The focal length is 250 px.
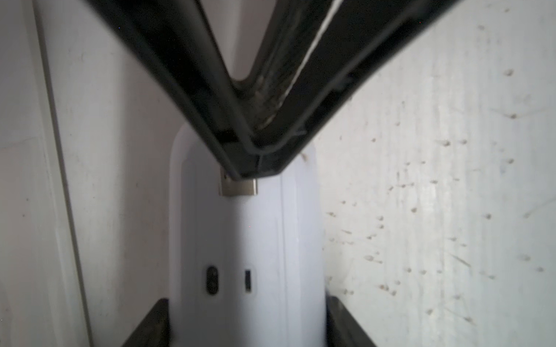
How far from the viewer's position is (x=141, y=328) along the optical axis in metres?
0.07

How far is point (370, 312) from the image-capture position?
0.09 meters

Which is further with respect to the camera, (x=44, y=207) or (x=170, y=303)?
(x=44, y=207)

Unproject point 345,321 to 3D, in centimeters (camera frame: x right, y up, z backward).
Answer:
(2.1, -4.3, -8.1)

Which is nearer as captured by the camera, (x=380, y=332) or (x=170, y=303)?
(x=170, y=303)

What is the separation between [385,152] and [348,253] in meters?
0.03

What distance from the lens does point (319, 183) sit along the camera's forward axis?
0.294 ft

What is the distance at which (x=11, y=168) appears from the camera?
10.1cm

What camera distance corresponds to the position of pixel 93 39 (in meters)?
0.10

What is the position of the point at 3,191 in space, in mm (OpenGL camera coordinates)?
(-130, -8, -102)

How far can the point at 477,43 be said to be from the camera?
0.271 ft

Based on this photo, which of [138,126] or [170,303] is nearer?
[170,303]

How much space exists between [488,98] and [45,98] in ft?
0.55

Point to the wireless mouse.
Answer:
[246,251]

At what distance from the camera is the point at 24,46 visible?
0.10 metres

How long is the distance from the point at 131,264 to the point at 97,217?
2.5 centimetres

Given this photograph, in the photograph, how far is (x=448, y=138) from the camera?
8.5cm

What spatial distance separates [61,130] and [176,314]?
0.312ft
